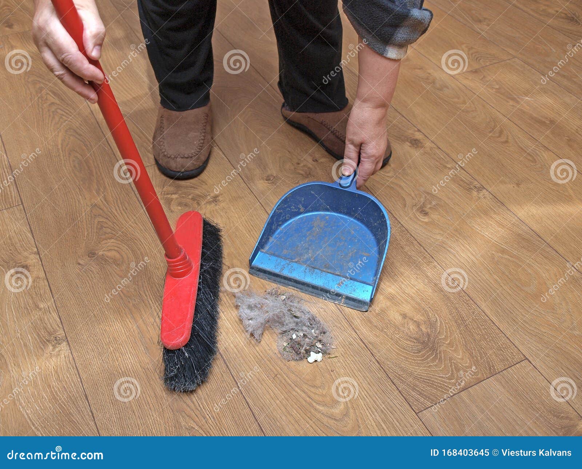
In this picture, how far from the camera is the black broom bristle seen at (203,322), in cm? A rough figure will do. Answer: About 114 centimetres.
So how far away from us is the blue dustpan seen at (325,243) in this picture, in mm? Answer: Somewhere near 1218 millimetres.
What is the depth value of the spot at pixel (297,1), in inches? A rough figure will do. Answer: Maybe 50 inches.
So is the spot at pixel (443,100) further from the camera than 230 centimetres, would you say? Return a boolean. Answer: false
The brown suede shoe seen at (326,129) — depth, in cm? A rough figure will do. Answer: It's about 141 centimetres away.
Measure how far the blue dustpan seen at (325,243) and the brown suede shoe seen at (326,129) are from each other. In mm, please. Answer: About 284 millimetres.
